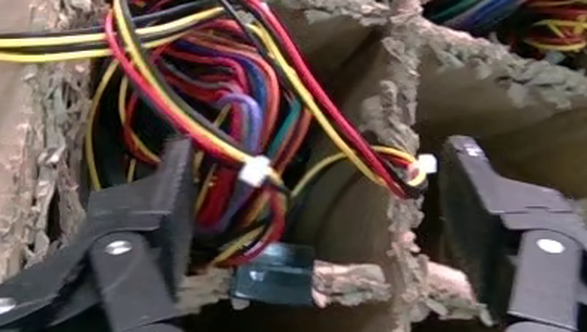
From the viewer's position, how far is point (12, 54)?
150 mm

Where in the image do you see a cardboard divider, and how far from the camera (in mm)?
(403, 93), 206 mm

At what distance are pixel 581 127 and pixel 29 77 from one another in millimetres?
195

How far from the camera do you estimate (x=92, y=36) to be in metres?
0.155

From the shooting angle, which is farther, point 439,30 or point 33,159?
point 439,30

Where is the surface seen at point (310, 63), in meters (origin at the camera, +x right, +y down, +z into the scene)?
(0.006, -0.038, 0.238)

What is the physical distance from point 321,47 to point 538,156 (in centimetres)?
10.4

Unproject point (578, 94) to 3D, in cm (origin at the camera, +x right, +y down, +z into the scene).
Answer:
(10.0, -2.5, 23.0)

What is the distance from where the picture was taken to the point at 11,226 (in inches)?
5.68

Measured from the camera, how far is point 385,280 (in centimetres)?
19.3

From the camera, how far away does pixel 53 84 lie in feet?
0.507

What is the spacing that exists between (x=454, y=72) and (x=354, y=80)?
0.112ft

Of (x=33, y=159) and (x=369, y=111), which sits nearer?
(x=33, y=159)

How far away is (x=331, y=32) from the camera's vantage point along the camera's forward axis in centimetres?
22.3

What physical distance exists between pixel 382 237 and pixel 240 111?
57 mm

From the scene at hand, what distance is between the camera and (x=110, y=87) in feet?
0.632

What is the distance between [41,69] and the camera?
153 millimetres
